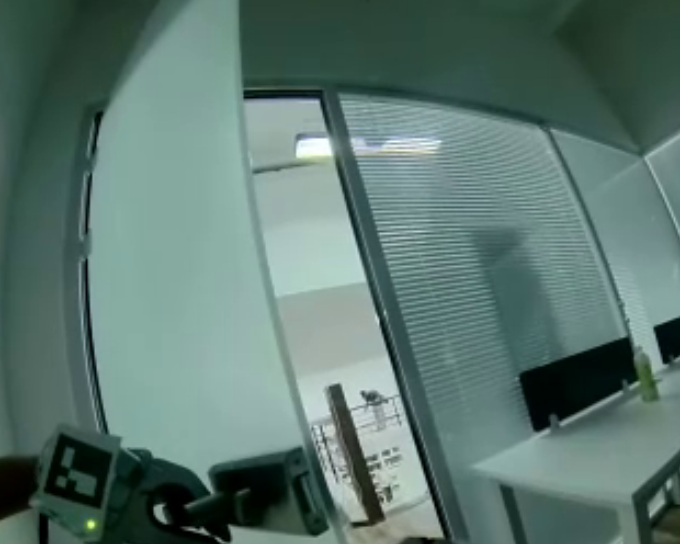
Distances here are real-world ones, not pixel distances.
* **distance pixel [621, 143] to pixel [266, 117]:** 2.70 m.
* **spatial distance pixel [332, 205] to pixel [635, 459]:** 3.36 m.
* **camera depth of pixel [266, 117]:** 2.68 m.
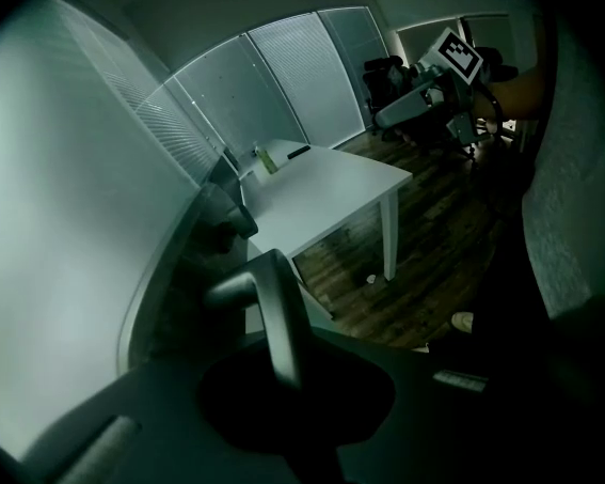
* **distance pixel [433, 216] to pixel [360, 108]:** 2.40 m.
* **spatial distance pixel [289, 168] to pixel [284, 234]:** 0.54 m.
* **camera depth of pixel [360, 108]:** 2.25 m.
